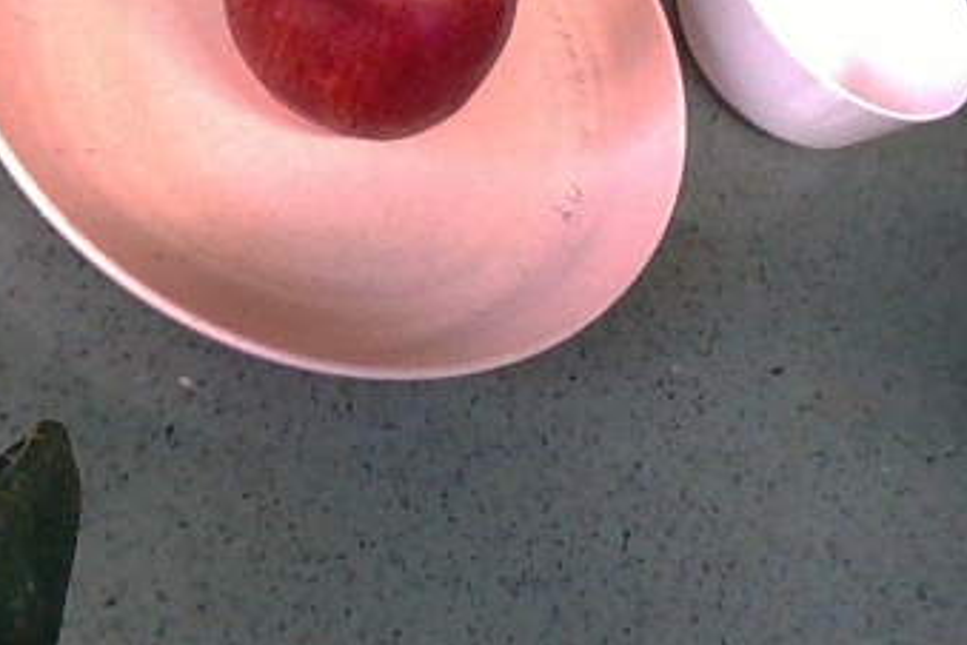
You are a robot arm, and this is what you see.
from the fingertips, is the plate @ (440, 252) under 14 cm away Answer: No
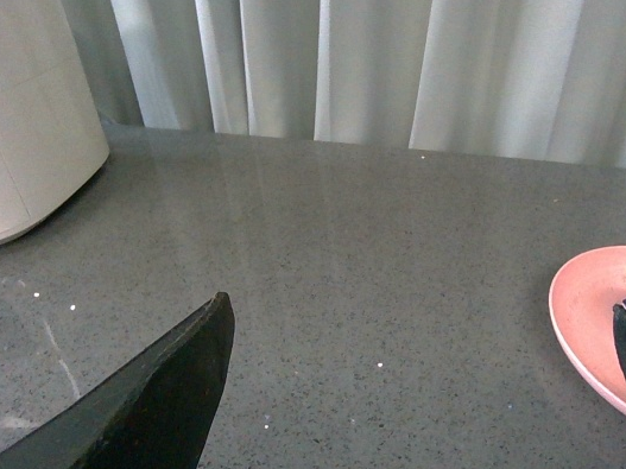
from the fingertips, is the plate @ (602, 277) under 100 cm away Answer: Yes
